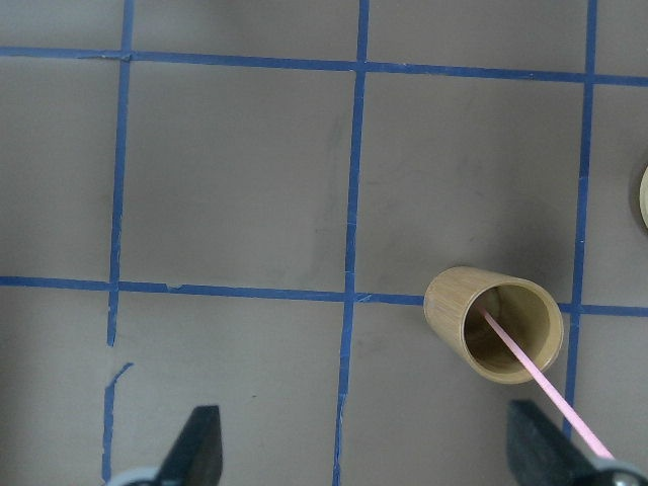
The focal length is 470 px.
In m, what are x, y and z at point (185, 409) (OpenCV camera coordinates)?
(-0.147, 0.175, 0.497)

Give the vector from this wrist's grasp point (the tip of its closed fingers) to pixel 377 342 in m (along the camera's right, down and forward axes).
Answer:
(0.042, 0.045, 0.330)

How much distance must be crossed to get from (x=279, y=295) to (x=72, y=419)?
0.26 m

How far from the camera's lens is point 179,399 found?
19.55 inches

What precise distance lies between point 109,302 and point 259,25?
0.33 metres

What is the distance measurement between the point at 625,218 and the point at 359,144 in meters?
0.28

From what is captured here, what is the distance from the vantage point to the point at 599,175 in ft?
1.58

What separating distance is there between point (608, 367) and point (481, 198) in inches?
8.72

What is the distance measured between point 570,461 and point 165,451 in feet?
1.58

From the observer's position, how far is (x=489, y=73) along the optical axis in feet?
1.57

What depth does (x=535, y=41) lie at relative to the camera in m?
0.48

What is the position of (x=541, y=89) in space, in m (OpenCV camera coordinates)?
(0.221, -0.159, 0.480)

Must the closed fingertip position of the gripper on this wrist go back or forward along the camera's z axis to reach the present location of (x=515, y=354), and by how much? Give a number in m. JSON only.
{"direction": "forward", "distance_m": 0.216}

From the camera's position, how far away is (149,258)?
49.0 cm

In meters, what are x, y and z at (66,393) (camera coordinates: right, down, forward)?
(-0.275, 0.158, 0.498)

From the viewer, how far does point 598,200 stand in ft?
1.59

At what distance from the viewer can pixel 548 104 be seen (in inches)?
18.92

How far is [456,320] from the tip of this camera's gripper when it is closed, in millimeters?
232

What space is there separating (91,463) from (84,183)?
297mm

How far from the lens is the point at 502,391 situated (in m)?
0.49

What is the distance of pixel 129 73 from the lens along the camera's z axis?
0.48 m

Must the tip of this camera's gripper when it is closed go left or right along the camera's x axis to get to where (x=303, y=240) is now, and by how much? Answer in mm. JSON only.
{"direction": "left", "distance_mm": 35}
